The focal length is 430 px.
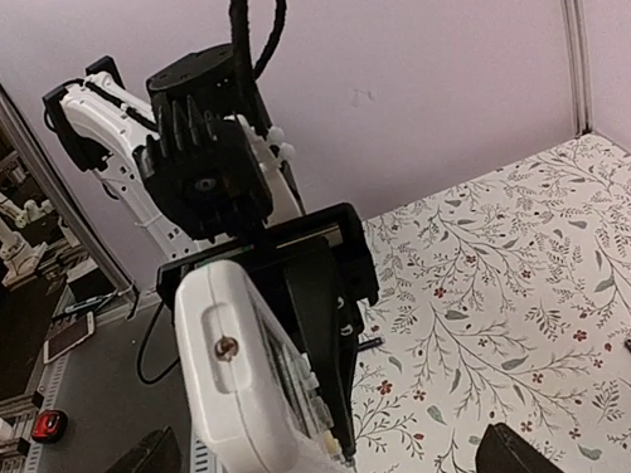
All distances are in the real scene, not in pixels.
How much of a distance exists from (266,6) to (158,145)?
0.578 m

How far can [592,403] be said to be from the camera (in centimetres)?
37.3

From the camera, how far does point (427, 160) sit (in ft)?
2.594

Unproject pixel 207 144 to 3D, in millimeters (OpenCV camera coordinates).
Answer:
(-32, -28, 124)

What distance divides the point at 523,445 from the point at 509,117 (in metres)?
0.816

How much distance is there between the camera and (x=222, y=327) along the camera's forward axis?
0.083m

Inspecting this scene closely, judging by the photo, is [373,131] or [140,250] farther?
[140,250]

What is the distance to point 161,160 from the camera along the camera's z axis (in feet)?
0.410

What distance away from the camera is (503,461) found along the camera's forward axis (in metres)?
0.080

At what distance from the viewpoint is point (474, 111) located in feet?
2.460

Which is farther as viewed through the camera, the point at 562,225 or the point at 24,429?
the point at 24,429

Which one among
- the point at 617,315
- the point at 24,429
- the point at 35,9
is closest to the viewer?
the point at 617,315

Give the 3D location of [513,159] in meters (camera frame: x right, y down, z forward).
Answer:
(0.408, -0.160, 0.817)

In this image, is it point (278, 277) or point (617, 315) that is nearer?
point (278, 277)

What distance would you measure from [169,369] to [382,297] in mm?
351

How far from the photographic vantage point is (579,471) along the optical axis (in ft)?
1.070

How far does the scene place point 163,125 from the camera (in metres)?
0.126

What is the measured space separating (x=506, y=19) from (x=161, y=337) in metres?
0.847

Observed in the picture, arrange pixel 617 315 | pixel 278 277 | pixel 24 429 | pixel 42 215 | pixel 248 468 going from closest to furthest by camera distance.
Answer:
pixel 248 468, pixel 278 277, pixel 617 315, pixel 24 429, pixel 42 215

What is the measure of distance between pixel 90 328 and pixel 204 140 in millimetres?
860

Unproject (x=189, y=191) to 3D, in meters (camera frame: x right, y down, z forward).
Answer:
(-0.042, -0.015, 0.139)

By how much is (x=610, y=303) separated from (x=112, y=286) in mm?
948

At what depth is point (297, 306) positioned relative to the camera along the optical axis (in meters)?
0.167
